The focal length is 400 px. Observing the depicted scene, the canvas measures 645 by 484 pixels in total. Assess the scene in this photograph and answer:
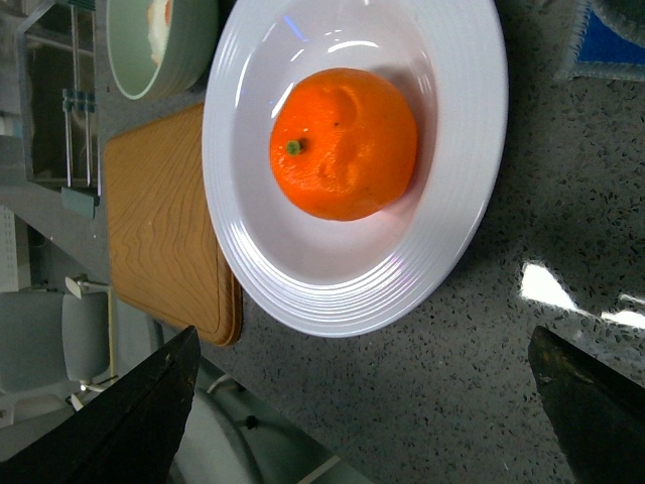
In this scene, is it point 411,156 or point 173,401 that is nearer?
point 173,401

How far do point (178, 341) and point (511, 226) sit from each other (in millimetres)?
151

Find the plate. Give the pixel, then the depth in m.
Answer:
(443, 242), 0.168 m

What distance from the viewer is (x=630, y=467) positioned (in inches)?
2.84

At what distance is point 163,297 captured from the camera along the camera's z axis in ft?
1.406

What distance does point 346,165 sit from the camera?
17.4 cm

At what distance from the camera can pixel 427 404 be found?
0.219m

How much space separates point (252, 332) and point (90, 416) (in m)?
0.271

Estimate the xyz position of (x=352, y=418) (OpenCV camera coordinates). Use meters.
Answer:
(0.019, 0.112, 0.261)

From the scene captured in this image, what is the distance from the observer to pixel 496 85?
0.148 m

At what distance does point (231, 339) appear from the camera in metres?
0.347

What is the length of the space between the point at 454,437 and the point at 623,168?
0.488ft

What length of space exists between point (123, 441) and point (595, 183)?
0.176m

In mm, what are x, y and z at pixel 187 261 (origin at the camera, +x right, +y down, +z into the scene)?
(-128, 14, 380)

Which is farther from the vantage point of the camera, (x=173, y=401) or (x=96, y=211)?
(x=96, y=211)

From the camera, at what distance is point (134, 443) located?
0.237 ft

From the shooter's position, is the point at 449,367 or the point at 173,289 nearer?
the point at 449,367

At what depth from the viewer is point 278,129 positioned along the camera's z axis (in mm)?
195
